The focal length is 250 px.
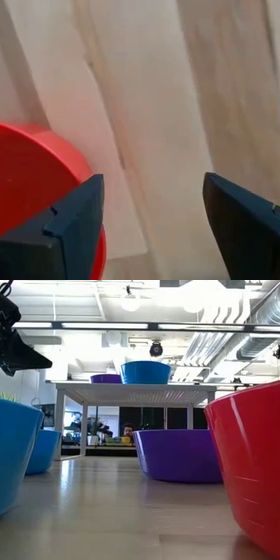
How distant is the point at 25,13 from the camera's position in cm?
13.7

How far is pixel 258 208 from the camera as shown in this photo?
0.07 metres

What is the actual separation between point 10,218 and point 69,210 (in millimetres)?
127

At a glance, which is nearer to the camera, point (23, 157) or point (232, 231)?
point (232, 231)

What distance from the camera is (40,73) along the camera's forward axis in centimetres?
14.5

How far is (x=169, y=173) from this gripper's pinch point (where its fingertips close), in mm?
46

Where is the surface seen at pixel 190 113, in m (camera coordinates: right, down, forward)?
(0.029, -0.015, 0.144)

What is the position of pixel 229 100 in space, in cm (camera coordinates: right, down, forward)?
(5.0, -2.2, 14.1)

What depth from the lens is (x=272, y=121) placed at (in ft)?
0.47

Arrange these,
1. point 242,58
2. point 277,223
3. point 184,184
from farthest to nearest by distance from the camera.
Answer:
point 184,184
point 242,58
point 277,223

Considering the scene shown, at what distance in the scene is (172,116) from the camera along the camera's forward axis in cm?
14.5

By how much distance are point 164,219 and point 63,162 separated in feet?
0.25

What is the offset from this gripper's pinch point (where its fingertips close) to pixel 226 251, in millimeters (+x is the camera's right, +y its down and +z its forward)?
(22, 19, -23)

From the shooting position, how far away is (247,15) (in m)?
0.13

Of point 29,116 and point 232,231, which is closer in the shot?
point 232,231

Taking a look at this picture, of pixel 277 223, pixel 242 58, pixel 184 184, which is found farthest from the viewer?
pixel 184 184

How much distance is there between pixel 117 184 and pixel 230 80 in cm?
9.0

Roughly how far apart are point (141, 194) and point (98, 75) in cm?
7.7

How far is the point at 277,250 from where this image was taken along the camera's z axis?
0.200 feet

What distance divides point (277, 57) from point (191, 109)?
2.01 inches

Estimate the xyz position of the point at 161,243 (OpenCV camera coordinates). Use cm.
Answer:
(1.4, 6.9, 16.8)

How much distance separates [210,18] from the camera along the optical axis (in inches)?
5.14

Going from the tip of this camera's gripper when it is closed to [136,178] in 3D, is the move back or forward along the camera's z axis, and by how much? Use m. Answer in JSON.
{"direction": "forward", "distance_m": 0.048}

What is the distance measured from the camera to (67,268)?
6.1cm

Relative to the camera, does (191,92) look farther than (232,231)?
Yes

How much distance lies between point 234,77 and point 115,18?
0.234ft

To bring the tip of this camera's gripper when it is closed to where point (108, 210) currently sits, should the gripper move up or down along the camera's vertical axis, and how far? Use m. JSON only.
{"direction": "down", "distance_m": 0.027}
